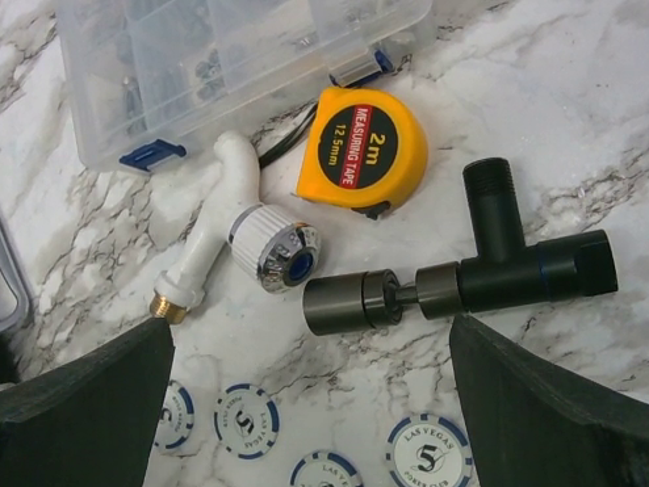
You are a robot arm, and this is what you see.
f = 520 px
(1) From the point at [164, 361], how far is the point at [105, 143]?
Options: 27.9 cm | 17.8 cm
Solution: 17.8 cm
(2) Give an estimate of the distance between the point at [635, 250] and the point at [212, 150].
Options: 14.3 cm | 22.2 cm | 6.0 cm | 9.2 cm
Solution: 22.2 cm
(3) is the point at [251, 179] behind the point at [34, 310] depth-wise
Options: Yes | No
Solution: No
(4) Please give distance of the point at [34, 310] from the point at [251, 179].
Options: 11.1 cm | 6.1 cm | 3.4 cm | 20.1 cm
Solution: 20.1 cm
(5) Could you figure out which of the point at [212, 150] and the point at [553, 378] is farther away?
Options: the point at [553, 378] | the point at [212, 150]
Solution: the point at [212, 150]
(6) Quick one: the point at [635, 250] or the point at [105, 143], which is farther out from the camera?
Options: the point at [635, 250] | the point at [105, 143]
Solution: the point at [105, 143]
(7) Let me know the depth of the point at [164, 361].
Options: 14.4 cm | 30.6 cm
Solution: 14.4 cm
